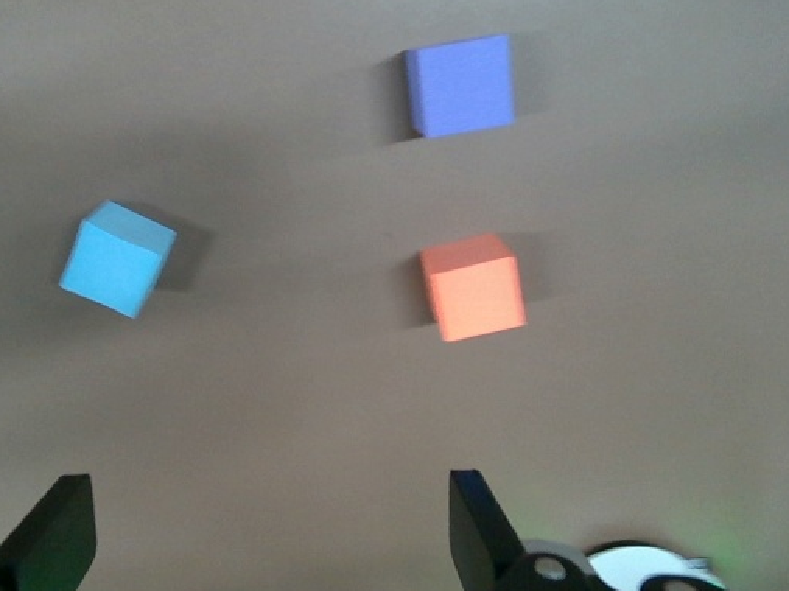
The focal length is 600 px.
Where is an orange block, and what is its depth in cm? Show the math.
Position in the image: (472, 286)
Endpoints: (463, 240), (484, 333)
Apparent size = sqrt((484 - 463)^2 + (333 - 240)^2) = 95 px
True size: about 7.9 cm
Depth = focal length * true size / apparent size = 600 * 7.9 / 95 = 49.9 cm
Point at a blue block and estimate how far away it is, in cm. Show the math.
Position in the image: (117, 257)
Endpoints: (97, 302), (136, 212)
Apparent size = sqrt((136 - 97)^2 + (302 - 212)^2) = 98 px
True size: about 8.0 cm
Depth = focal length * true size / apparent size = 600 * 8.0 / 98 = 49.0 cm
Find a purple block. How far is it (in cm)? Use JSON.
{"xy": [461, 86], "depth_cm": 41.1}
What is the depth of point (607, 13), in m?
0.45
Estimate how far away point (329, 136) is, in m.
0.48
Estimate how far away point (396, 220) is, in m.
0.51
